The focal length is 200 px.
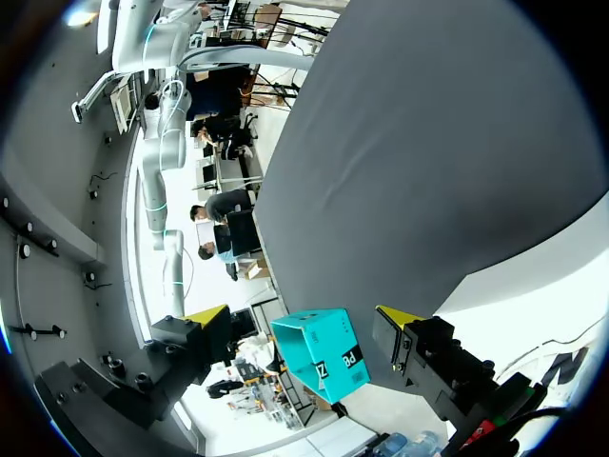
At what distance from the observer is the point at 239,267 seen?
9.919 ft

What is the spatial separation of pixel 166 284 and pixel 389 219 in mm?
910

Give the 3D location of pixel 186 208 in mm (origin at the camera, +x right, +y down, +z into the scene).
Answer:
(-2165, -451, 3269)

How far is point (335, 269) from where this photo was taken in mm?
596

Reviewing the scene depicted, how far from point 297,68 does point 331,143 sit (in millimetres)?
688

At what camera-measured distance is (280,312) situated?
3278 millimetres

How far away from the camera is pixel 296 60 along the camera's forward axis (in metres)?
0.725

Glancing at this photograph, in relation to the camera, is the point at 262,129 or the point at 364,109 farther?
the point at 262,129

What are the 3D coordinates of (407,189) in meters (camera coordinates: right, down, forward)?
(0.195, -0.080, 0.331)

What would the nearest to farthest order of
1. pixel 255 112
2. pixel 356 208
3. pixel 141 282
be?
pixel 356 208 < pixel 141 282 < pixel 255 112

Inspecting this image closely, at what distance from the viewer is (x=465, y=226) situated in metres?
0.241

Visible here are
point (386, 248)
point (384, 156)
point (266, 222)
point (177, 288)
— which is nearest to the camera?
point (384, 156)

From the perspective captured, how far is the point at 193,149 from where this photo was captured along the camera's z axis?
3766 mm

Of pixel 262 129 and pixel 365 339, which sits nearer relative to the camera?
pixel 365 339

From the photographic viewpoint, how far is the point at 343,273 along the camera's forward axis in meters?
0.563

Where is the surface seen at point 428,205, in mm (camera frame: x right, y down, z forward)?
(219, -49, 298)

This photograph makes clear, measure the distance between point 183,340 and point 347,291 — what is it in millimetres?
544

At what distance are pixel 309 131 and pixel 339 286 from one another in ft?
1.577

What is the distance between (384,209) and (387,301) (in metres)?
0.213

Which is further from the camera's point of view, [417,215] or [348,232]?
[348,232]

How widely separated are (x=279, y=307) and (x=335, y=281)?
9.764 feet

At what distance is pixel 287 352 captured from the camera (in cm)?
82.4

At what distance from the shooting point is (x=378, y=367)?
1.551 feet
